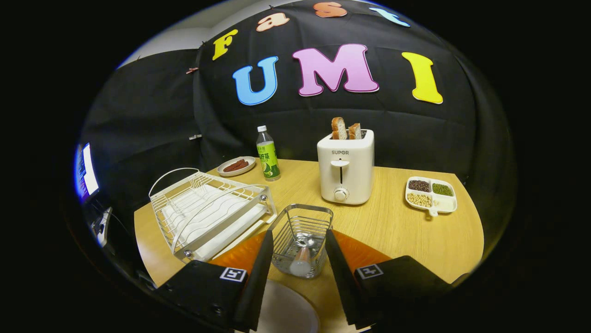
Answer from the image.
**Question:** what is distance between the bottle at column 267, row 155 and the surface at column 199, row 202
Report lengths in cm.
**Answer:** 29.3 cm

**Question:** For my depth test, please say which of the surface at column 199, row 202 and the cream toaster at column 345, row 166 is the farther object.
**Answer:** the surface at column 199, row 202

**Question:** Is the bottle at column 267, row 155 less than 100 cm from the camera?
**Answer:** yes

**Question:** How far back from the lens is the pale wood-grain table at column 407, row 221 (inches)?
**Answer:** 9.8 in

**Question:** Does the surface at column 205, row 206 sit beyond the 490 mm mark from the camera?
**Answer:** no

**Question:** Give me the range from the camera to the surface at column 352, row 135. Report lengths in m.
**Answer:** 0.327 m

